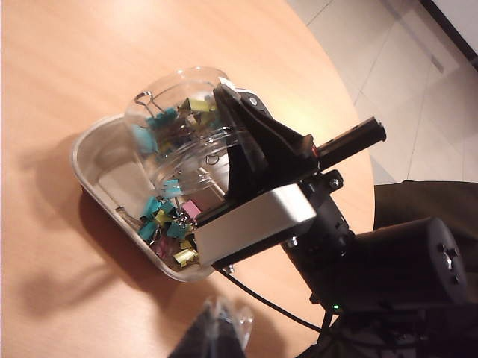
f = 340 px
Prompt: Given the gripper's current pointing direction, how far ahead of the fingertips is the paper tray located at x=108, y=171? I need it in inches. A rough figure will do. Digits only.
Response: 10

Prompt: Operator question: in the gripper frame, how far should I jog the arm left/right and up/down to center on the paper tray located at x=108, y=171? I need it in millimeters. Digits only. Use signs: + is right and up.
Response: -141, -90

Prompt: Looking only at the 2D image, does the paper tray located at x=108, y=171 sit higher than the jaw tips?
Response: yes

